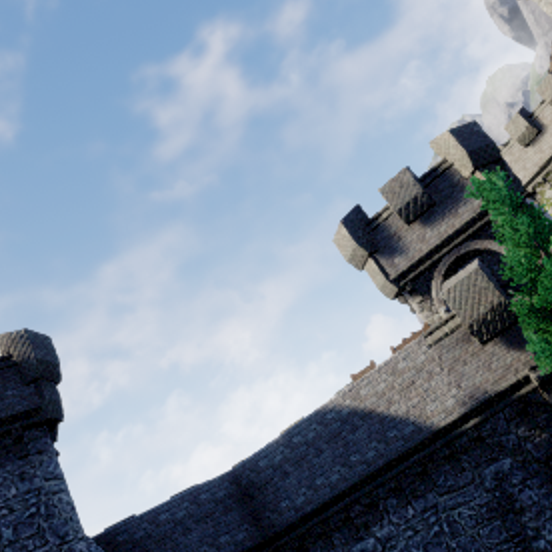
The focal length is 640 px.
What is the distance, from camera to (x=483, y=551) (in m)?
18.9

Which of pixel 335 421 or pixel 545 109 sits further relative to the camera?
pixel 545 109

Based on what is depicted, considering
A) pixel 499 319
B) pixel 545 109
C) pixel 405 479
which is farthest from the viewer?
pixel 545 109

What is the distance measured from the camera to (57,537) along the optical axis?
18595 millimetres

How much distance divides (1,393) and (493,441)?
594 inches

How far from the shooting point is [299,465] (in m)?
21.6

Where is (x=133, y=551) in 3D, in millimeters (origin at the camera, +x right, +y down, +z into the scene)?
(-4768, 8996, 20846)

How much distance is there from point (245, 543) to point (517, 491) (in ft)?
28.9

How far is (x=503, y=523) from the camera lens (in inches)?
739

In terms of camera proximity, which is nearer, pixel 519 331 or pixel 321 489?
pixel 519 331

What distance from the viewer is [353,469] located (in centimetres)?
2062

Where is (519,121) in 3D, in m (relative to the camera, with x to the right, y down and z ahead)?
(14.87, -9.67, 40.96)

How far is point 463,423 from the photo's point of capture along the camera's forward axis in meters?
19.3

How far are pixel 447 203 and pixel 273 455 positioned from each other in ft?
37.0

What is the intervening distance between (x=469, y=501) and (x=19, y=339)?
14988mm

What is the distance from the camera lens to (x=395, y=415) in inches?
795

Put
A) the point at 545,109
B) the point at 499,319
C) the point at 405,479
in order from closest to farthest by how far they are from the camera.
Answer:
the point at 499,319, the point at 405,479, the point at 545,109

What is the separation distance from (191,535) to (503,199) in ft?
48.1

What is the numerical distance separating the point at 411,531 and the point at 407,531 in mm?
130

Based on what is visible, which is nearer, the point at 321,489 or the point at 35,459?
the point at 35,459

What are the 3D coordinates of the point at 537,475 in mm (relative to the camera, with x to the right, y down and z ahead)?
(7030, 5420, 18293)

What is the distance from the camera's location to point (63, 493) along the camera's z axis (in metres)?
19.4

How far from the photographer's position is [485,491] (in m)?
19.1
